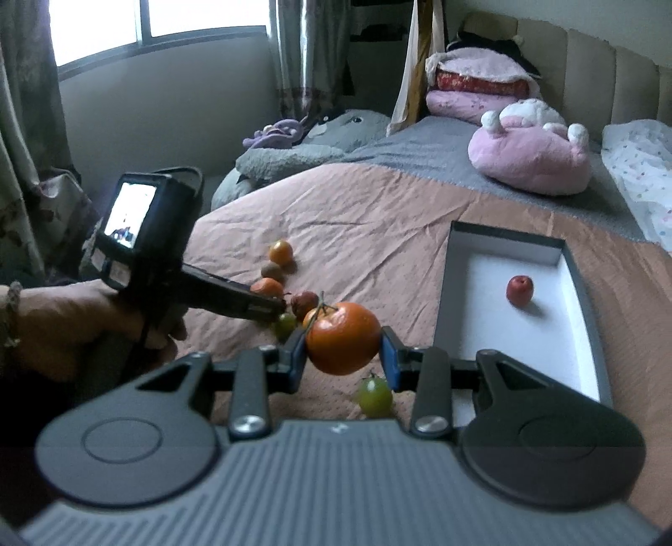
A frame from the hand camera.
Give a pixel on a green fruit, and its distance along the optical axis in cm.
(373, 397), 23.5 centimetres
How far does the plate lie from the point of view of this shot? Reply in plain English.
I don't see a plate.
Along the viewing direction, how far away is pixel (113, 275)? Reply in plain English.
The depth at pixel (113, 275) is 17.4 centimetres.
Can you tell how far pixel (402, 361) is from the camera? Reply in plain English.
Pixel (402, 361) lies at roughly 9.5 centimetres from the camera.
